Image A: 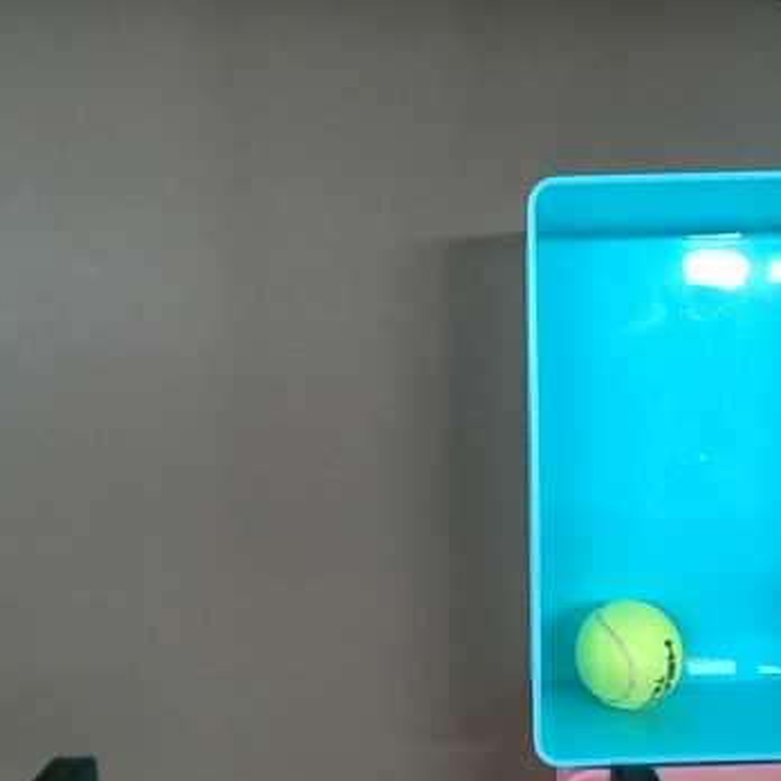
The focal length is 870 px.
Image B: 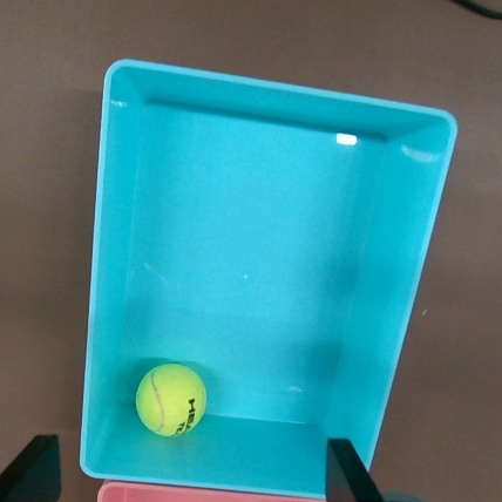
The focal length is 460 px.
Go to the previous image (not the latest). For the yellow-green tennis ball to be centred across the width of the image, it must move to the left.
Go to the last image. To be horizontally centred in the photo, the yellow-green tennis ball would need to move right.
